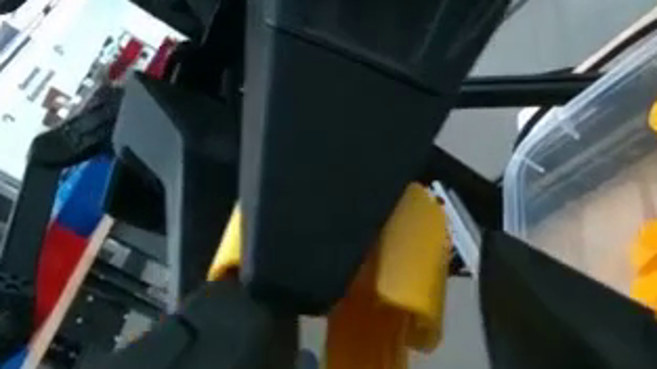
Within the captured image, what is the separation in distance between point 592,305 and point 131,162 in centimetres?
11.8

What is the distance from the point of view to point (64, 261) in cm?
306.4

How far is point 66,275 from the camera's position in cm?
300.2

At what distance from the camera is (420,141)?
0.095m

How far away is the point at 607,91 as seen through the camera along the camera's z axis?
42.8cm

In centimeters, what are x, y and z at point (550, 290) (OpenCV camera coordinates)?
(2.7, 1.3, 8.3)

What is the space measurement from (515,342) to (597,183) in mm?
574

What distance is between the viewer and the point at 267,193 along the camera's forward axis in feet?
0.282

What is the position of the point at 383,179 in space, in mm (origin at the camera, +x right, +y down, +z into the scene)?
(7, -1, 92)

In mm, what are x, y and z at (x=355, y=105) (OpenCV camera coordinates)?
(4, -11, 93)

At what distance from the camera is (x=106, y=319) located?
3955 millimetres

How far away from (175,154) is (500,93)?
46.8cm

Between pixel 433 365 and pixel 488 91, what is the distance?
172.6 centimetres

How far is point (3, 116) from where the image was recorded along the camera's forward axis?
4706mm

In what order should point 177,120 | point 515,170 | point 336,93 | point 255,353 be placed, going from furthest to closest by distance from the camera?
point 515,170 > point 177,120 > point 336,93 > point 255,353

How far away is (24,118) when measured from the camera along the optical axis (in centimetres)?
478.3

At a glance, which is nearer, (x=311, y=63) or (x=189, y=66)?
(x=311, y=63)

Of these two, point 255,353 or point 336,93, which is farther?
point 336,93

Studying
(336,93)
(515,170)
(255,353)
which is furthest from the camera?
(515,170)

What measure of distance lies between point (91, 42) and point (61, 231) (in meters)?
2.300

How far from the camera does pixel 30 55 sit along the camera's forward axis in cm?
486.1

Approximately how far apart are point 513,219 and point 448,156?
0.212 metres

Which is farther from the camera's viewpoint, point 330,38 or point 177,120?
point 177,120
